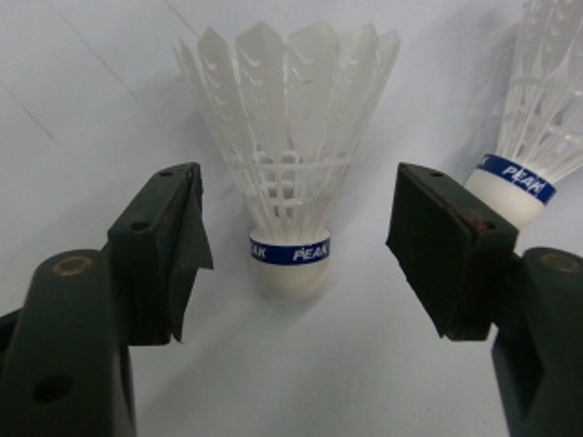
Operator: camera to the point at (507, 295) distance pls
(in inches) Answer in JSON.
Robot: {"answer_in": 3.1}
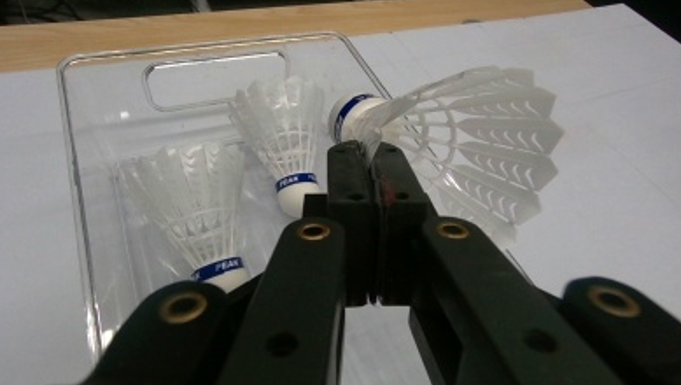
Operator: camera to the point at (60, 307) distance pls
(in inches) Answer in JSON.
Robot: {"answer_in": 7.4}
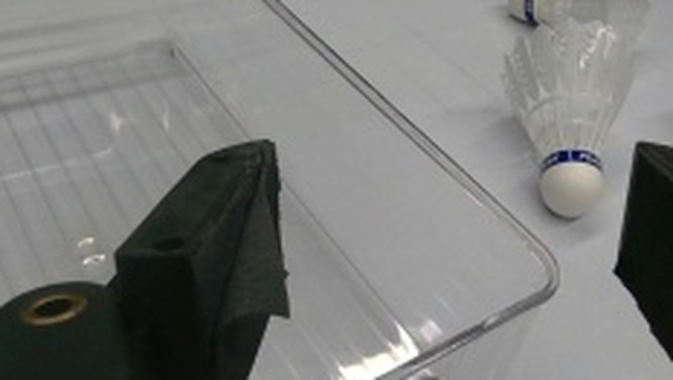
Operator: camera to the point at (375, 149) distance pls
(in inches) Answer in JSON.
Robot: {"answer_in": 7.4}
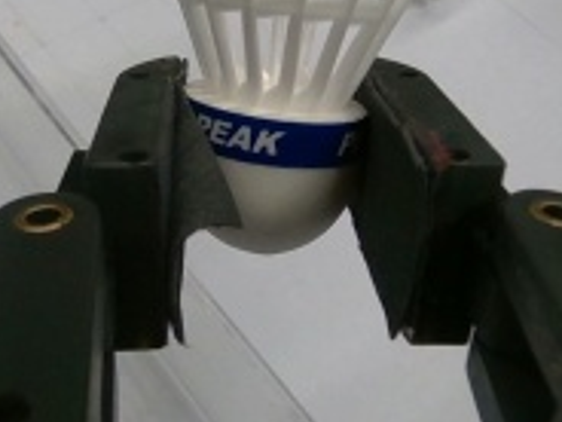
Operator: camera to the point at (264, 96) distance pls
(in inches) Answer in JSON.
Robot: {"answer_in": 3.8}
